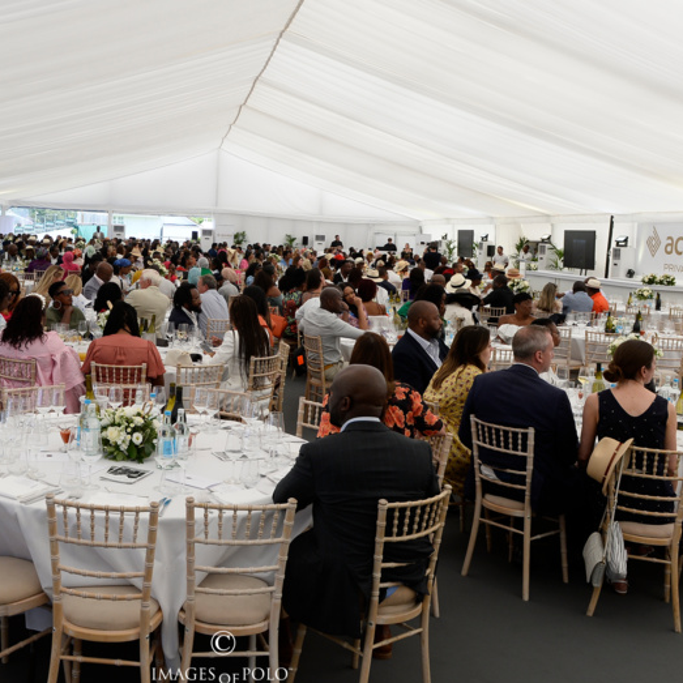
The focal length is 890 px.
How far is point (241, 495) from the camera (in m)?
3.723
